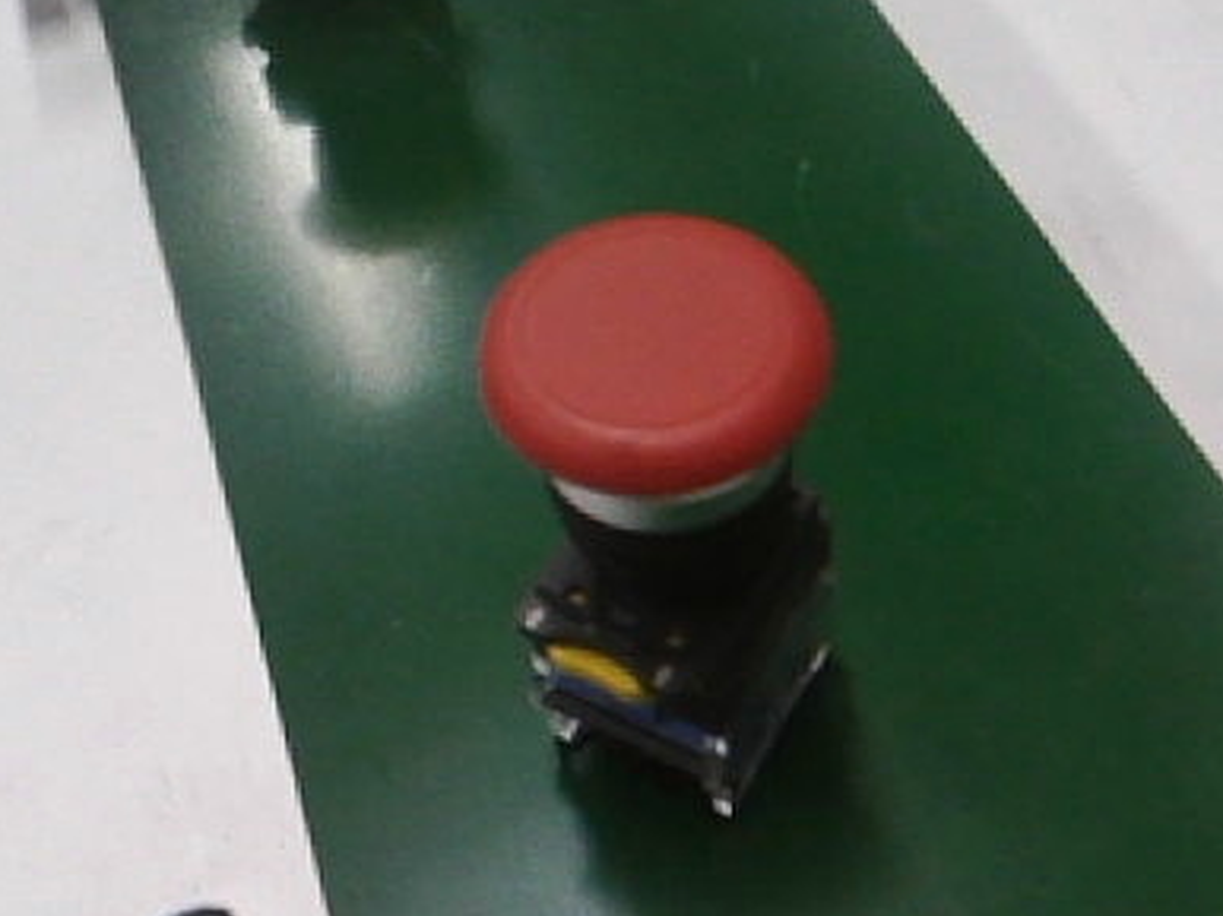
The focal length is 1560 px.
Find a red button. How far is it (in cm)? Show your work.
Pixel: (660, 343)
Edge pixels: (487, 372), (830, 338)
Apparent size = sqrt((830 - 487)**2 + (372 - 338)**2) = 345 px
Physical size ~ 3.7 cm
Depth = focal length * physical size / apparent size = 1560 * 3.7 / 345 = 16.7 cm
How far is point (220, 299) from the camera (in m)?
0.274
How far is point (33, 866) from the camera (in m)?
0.290
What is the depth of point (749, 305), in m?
0.171
